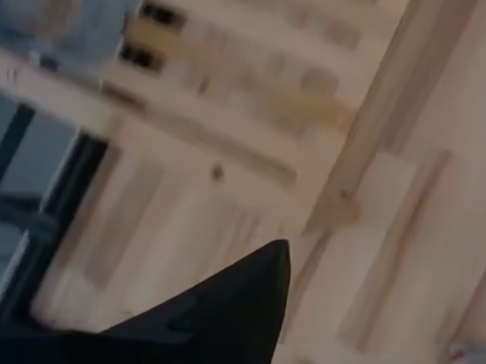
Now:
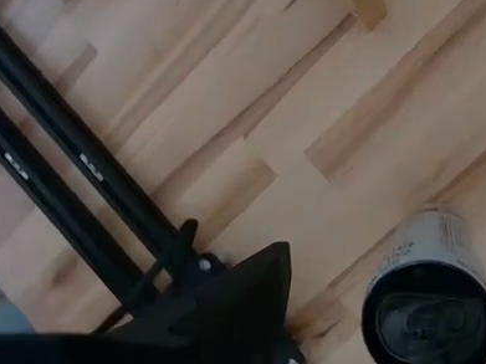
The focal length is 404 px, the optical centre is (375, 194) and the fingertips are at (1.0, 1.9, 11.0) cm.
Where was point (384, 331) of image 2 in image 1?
out of view
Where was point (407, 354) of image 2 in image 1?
out of view
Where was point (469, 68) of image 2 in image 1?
[439, 226]
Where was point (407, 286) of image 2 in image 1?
out of view
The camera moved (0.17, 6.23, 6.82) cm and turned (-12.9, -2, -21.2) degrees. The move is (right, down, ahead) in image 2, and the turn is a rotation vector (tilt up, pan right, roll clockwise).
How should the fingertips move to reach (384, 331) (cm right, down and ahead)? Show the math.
Match in image 1: out of view, so can't triangulate
Estimated depth ≈ 16.6 cm
Right of the camera = (x - centre x) · depth / focal length = (384 - 375) · 16.6 / 404 = 0.4 cm
Down from the camera = (y - centre y) · depth / focal length = (331 - 194) · 16.6 / 404 = 5.6 cm
Offset = (right, down, depth) - fingertips = (0.4, 5.6, 16.6) - (1.0, 1.9, 11.0) = (-0.6, 3.7, 5.6) cm
Between the fingers? no
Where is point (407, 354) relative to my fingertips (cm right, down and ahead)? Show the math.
Match in image 1: out of view, so can't triangulate
Estimated depth ≈ 16.6 cm
Right of the camera = (x - centre x) · depth / focal length = (407 - 375) · 16.6 / 404 = 1.3 cm
Down from the camera = (y - centre y) · depth / focal length = (354 - 194) · 16.6 / 404 = 6.6 cm
Offset = (right, down, depth) - fingertips = (1.3, 6.6, 16.6) - (1.0, 1.9, 11.0) = (0.3, 4.7, 5.6) cm
Between the fingers? no
